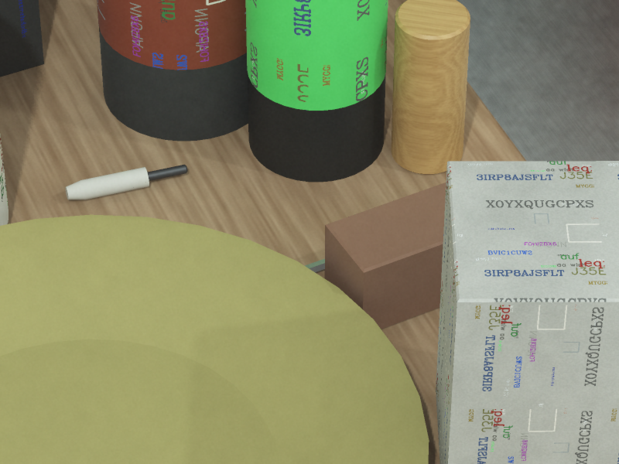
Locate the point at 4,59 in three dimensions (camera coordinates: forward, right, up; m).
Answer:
(1.119, -0.138, 0.078)

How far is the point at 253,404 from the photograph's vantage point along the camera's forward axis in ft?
3.166

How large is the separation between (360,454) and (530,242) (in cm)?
12.1

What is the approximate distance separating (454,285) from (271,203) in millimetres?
219

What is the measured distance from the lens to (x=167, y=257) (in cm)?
100.9

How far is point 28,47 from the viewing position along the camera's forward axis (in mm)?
1121

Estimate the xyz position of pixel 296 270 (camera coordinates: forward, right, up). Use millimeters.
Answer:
(997, -5, -15)

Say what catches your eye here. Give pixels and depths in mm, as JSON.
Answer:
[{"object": "plug", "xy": [119, 182], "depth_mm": 1059}]

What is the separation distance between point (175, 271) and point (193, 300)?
1.6 centimetres

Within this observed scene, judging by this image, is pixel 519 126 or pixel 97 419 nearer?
pixel 97 419

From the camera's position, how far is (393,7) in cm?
116.5

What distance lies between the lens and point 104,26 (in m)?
1.074

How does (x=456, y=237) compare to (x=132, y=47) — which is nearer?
(x=456, y=237)

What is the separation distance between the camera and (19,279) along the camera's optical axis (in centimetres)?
100.4

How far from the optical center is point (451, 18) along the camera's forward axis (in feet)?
3.390

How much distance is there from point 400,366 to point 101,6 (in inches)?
8.92

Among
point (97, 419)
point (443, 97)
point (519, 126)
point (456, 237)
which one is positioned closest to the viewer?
point (456, 237)

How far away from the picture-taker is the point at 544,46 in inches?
84.50
